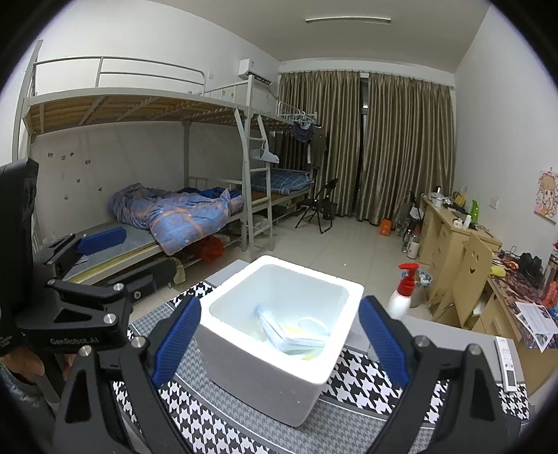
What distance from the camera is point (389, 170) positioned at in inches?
123.81

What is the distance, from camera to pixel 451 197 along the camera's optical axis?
229.1 centimetres

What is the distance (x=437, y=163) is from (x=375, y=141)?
1.16 m

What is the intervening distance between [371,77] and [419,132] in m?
1.28

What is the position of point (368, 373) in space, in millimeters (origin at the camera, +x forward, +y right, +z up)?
(306, 161, -244)

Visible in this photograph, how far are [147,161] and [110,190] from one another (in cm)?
53.9

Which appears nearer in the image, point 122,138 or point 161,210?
point 161,210

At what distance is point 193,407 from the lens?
229 mm

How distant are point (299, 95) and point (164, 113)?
2861 millimetres

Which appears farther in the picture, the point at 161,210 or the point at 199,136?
the point at 199,136

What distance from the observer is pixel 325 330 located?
32.5 centimetres

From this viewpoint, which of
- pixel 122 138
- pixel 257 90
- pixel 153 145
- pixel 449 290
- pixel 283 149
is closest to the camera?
pixel 449 290

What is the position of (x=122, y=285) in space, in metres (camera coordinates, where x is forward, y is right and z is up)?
(0.097, -0.091, -0.028)

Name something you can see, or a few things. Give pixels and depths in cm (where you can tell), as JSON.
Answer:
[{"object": "white foam box", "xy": [262, 377], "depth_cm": 18.8}, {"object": "white remote", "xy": [507, 363]}]

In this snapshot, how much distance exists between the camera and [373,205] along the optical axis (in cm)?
346.7

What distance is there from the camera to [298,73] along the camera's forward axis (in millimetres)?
3278

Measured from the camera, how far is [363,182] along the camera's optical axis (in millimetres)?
3439

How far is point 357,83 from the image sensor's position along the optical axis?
2867 millimetres
